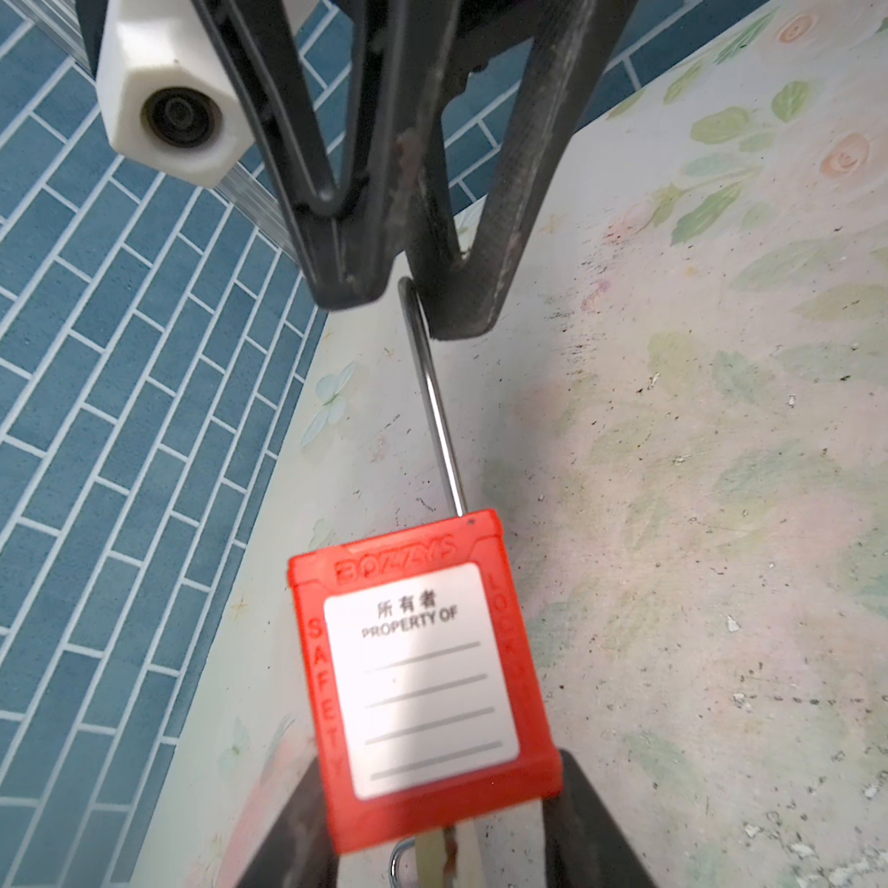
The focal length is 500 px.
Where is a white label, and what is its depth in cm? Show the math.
Location: (425, 710)
Endpoints: (339, 699), (499, 662)
Size in the image = √((499 − 339)² + (699 − 662)²) = 164 px
True size ≈ 2.7 cm
Distance from the camera = focal length × true size ÷ size in the image = 500 × 2.7 ÷ 164 = 8.2 cm
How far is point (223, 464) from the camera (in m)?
0.635
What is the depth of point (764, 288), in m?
0.295
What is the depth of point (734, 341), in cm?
29.4
